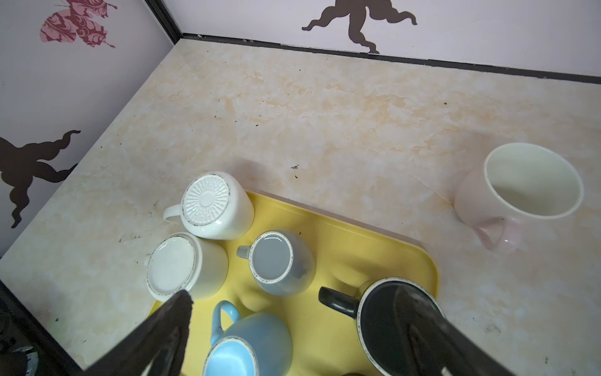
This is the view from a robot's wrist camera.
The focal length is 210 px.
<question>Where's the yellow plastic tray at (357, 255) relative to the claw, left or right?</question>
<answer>Right.</answer>
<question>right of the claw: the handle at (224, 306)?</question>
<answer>Nope.</answer>
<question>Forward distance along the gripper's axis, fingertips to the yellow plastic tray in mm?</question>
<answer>172 mm.</answer>
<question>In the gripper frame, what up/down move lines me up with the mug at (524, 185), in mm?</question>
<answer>36 mm down.</answer>
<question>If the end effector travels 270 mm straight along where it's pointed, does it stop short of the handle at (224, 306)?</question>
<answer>Nope.</answer>
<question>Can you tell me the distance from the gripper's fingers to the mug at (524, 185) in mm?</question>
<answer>343 mm.</answer>
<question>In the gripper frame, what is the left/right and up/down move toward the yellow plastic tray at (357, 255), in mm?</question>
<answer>94 mm right, then 143 mm down.</answer>
